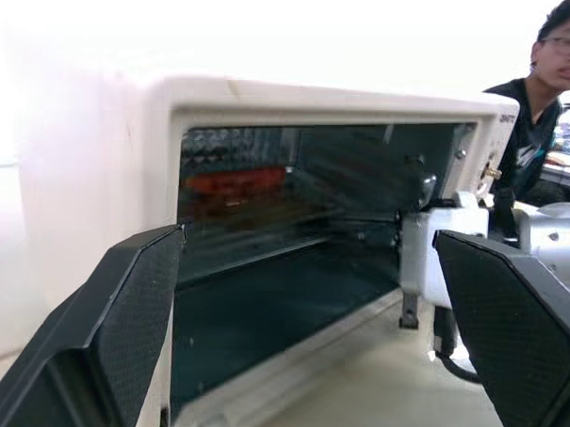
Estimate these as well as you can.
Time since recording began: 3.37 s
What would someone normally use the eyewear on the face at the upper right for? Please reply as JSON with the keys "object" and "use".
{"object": "glasses", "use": "helping the wearer see more clearly"}
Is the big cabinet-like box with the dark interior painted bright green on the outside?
No, it's white
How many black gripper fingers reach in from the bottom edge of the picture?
Two
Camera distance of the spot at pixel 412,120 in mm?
About 201mm.
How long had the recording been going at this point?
3.37 s
